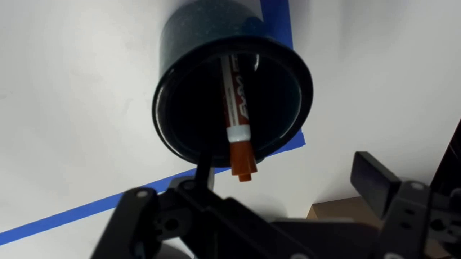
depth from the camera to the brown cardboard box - 0.442 m
